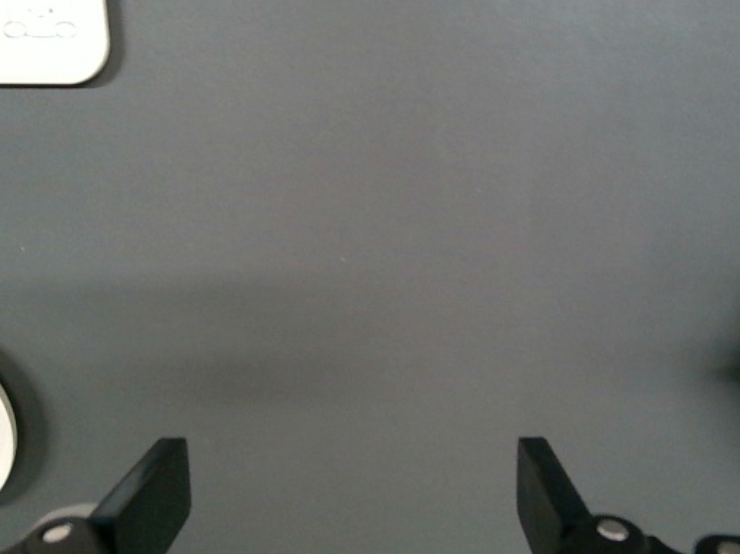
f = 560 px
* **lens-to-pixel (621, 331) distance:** 48 cm
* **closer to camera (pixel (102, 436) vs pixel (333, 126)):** pixel (333, 126)
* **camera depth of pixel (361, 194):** 46 cm
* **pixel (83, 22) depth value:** 44 cm
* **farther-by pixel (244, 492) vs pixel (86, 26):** 11 cm
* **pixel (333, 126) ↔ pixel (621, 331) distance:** 30 cm
